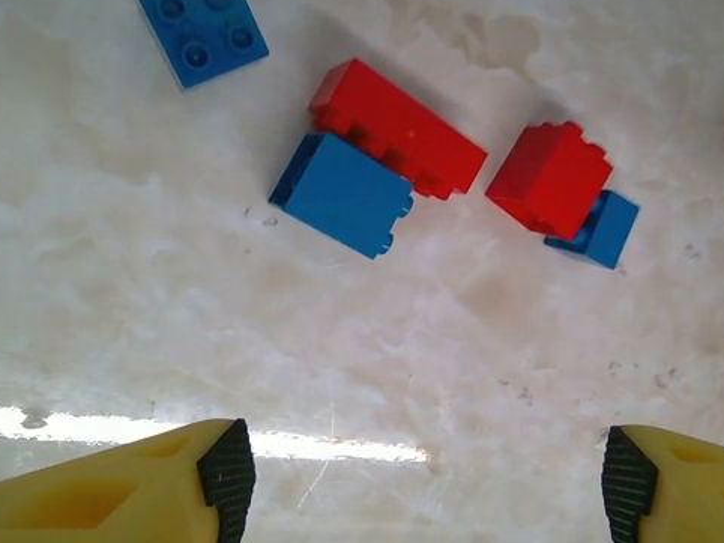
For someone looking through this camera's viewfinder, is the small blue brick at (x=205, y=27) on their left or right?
left

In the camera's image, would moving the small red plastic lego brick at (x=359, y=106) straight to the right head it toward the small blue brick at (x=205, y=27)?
no

